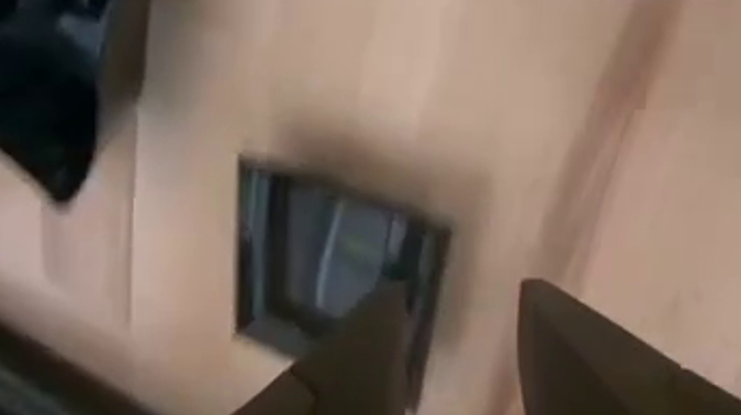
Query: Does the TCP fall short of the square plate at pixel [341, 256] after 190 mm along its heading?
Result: No
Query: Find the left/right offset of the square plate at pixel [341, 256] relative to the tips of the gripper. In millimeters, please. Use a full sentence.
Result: The lateral move that lines the hand up with the square plate at pixel [341, 256] is 28 mm left.
